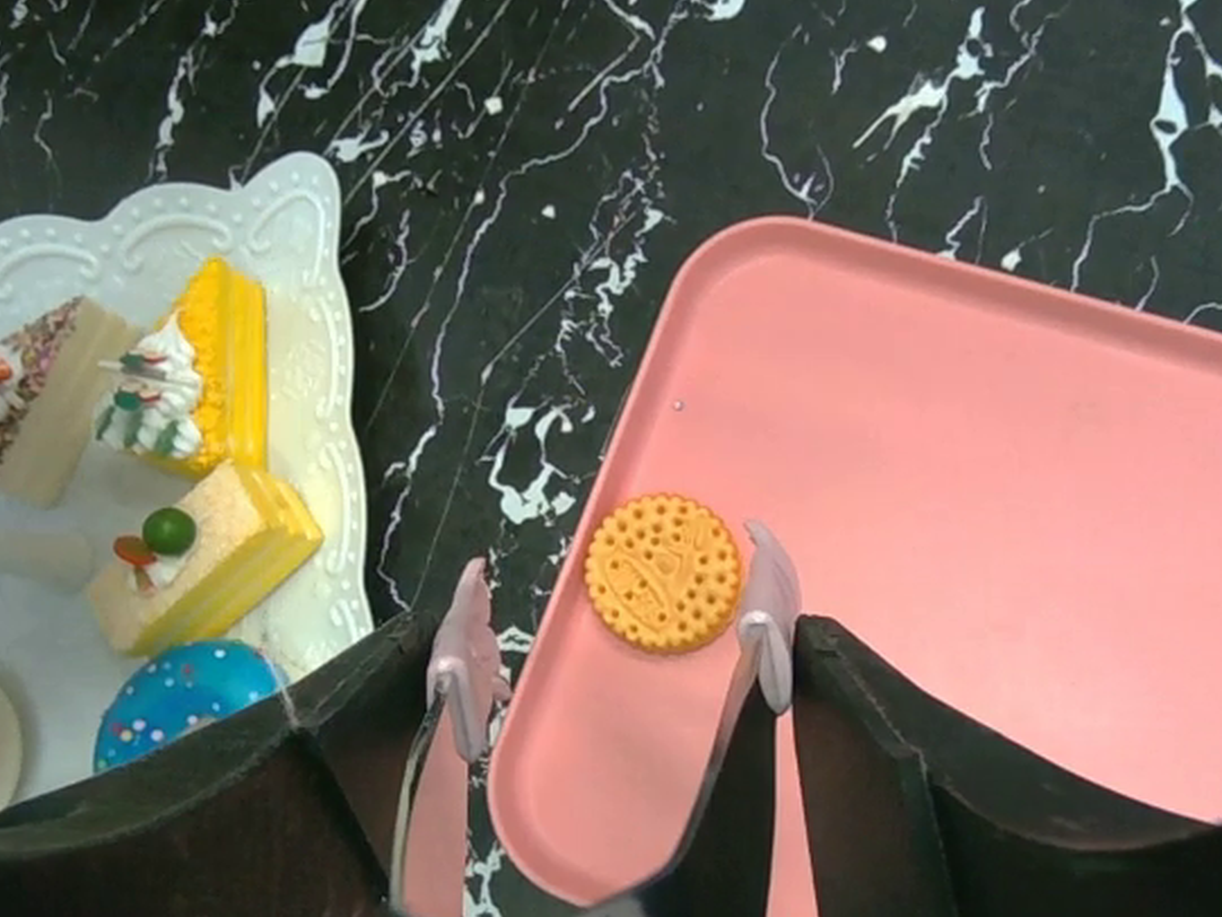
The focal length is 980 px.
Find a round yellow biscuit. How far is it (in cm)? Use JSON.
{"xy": [662, 554], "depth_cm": 29.8}
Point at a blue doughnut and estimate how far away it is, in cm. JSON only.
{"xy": [211, 678], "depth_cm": 29.6}
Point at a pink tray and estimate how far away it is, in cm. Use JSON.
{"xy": [1162, 534], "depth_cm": 28.6}
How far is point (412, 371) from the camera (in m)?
0.338
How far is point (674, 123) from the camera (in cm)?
33.9
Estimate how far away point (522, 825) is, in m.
0.298
